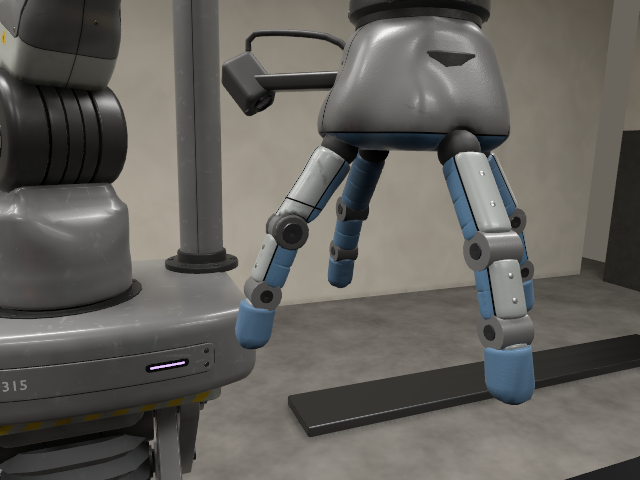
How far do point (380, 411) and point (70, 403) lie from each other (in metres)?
1.861

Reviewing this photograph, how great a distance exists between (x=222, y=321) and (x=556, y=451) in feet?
6.409

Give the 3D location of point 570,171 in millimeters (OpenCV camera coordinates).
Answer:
(2273, -622, 4414)

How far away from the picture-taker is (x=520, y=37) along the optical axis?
3947 mm

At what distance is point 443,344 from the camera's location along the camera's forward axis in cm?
295.2

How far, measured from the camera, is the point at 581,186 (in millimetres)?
4499

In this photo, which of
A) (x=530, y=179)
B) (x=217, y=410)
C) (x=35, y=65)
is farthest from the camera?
(x=530, y=179)

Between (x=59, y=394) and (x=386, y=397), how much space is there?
1982 mm

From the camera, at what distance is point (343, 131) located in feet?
0.641

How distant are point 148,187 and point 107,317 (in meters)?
2.865

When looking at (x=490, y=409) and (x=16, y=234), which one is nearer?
(x=16, y=234)

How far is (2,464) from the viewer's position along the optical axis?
1.571 ft

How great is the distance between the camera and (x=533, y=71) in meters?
4.057

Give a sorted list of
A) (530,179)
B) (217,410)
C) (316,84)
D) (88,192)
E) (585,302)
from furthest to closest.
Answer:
(530,179), (585,302), (217,410), (88,192), (316,84)

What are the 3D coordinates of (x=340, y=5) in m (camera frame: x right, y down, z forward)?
(0.141, -1.615, 3.351)

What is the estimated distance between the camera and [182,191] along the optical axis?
575 mm

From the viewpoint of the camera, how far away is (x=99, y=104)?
1.455ft

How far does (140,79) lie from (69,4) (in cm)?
286.4

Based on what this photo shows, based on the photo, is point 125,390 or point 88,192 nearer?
point 125,390

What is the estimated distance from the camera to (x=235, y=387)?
2.380 metres

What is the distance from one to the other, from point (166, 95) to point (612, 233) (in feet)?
12.816

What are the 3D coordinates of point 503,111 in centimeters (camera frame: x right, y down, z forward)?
(7.2, -5.1, 19.1)
